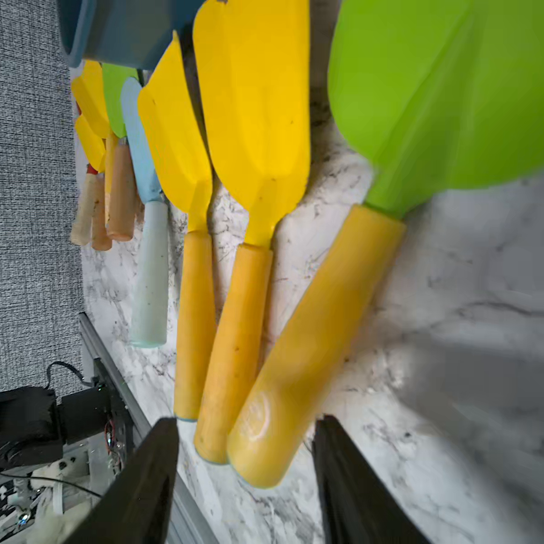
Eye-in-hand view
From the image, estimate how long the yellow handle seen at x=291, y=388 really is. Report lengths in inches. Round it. 4 inches
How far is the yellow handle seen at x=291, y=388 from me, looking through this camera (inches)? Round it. 4 inches
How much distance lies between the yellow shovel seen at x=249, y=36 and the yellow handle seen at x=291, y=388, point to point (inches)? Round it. 5 inches
